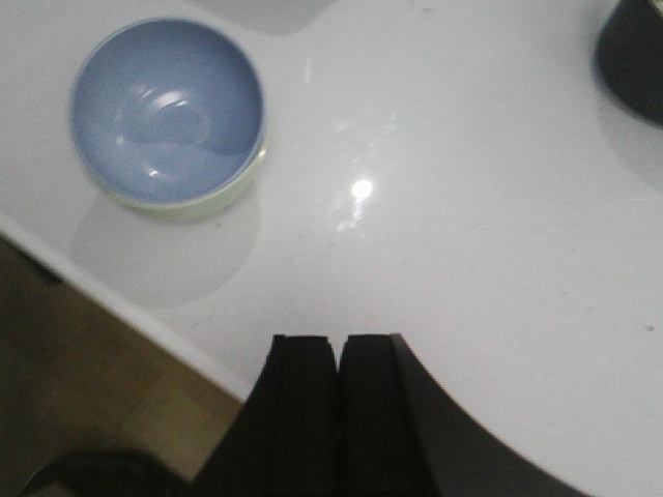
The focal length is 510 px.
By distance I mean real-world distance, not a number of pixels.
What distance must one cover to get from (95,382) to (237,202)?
0.808 metres

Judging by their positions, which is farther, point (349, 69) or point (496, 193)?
point (349, 69)

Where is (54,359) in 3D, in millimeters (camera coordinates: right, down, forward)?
(-562, 253, 1057)

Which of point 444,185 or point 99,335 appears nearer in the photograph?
point 444,185

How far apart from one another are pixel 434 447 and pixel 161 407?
1.053 meters

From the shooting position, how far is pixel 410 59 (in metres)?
0.494

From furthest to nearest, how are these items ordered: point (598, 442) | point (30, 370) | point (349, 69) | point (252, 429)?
1. point (30, 370)
2. point (349, 69)
3. point (598, 442)
4. point (252, 429)

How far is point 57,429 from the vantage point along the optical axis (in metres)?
0.994

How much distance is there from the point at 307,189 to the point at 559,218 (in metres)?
0.207

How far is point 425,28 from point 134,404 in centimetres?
88.6

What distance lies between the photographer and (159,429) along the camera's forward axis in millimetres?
1001

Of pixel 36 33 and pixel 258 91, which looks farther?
pixel 36 33

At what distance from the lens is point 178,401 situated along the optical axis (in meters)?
1.026

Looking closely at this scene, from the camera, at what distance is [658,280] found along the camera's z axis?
15.57 inches

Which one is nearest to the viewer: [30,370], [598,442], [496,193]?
[598,442]

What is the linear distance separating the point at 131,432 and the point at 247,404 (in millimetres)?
1042

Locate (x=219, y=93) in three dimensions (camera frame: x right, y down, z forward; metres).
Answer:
(-0.087, -0.114, 0.409)

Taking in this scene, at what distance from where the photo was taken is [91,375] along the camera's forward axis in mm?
1045

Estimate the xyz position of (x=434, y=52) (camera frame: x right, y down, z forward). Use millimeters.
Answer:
(104, -179, 499)

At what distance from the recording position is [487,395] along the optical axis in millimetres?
352

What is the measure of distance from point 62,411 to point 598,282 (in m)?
1.002

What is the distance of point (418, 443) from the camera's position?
7.8 centimetres

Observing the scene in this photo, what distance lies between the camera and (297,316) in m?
0.371
